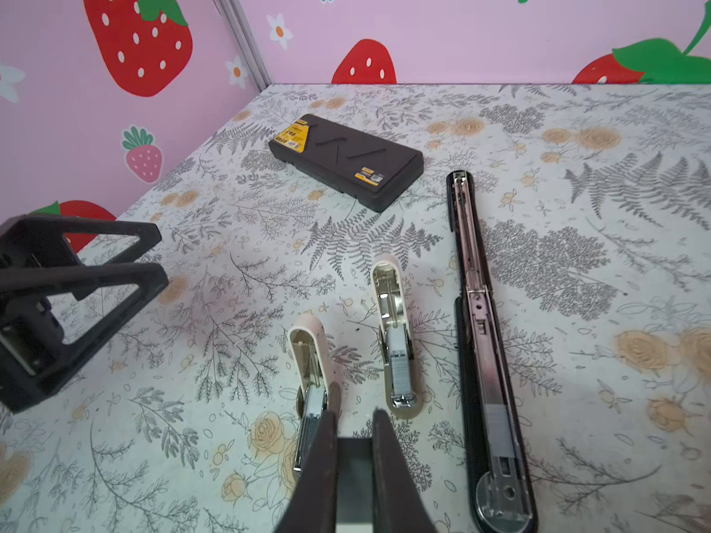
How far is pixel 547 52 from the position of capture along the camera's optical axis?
16.62 inches

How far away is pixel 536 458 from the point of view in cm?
19.2

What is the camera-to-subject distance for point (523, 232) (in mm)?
290

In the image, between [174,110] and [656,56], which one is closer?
[656,56]

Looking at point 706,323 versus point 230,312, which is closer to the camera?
point 706,323

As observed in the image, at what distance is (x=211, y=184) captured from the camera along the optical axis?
1.617 ft

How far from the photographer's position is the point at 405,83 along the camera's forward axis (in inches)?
20.74

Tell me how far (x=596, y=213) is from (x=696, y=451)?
184mm

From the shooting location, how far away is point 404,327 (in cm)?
24.1

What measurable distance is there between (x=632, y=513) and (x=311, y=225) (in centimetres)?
34.2

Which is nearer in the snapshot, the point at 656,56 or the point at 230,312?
the point at 230,312

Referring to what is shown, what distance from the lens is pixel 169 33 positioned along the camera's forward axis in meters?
0.56

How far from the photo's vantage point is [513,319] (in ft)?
0.80

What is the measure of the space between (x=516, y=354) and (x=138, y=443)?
1.068 ft

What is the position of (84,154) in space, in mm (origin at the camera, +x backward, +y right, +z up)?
(-499, -457, 177)

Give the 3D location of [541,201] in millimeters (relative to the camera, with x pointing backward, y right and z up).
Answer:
(-304, 190, 62)

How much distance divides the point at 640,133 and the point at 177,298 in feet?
1.82

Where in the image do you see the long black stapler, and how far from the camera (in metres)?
(484,351), 0.209 metres
